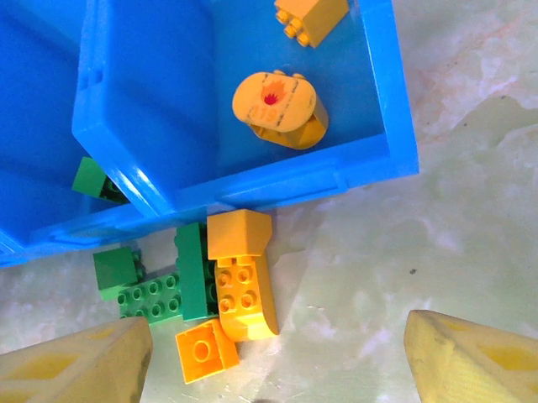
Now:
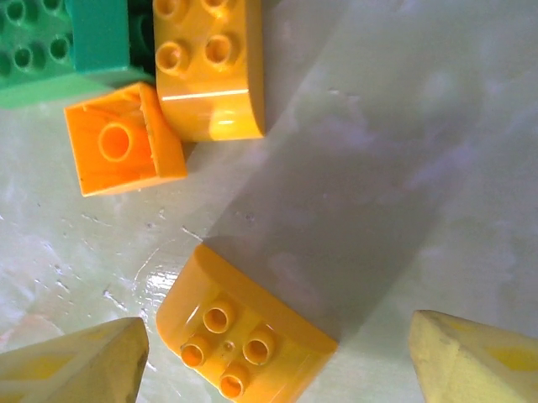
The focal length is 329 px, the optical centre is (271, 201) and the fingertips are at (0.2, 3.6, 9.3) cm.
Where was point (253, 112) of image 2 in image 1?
[268, 326]
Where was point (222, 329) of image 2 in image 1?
out of view
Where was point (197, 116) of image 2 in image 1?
[241, 331]
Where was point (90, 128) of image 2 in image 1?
[188, 344]
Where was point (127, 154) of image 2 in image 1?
[207, 357]
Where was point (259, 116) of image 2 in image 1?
[272, 326]
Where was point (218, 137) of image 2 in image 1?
[253, 338]
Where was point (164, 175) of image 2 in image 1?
[227, 367]
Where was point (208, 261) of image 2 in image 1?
out of view
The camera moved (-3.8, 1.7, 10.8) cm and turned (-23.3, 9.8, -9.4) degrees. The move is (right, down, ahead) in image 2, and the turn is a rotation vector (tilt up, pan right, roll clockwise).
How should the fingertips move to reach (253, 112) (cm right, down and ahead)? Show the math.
In image 1: (268, 326)
Lens distortion: small
With the camera's turn undone = (268, 326) rotated by (23.3, -9.8, 9.4) degrees = (204, 181)
Parallax in y = 181 − 112 = 69 px
Pixels from centre = 181 − 201 = -20 px
Depth = (focal length × move down − pixels from centre × move ahead) / parallax = (329 × 1.7 − (-20) × 10.8) / 69 = (559.3 − (-216)) / 69 = 775.3 / 69 = 11.2 cm
Right of the camera = (x − centre x) × depth / focal length = (253 − 271) × 11.2 / 329 = -0.6 cm
Down from the camera = (y − centre y) × depth / focal length = (112 − 201) × 11.2 / 329 = -3.0 cm
Offset = (right, down, depth) − fingertips = (-0.6, -3.0, 11.2) − (0.2, 3.6, 9.3) = (-0.8, -6.6, 1.9) cm
Between the fingers? no
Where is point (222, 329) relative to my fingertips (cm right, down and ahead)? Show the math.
In image 1: out of view, so can't triangulate
Depth by eye ≈ 10.4 cm
Right of the camera = (x − centre x) × depth / focal length = (222 − 271) × 10.4 / 329 = -1.5 cm
Down from the camera = (y − centre y) × depth / focal length = (329 − 201) × 10.4 / 329 = 4.0 cm
Offset = (right, down, depth) − fingertips = (-1.5, 4.0, 10.4) − (0.2, 3.6, 9.3) = (-1.7, 0.4, 1.1) cm
Between the fingers? maybe
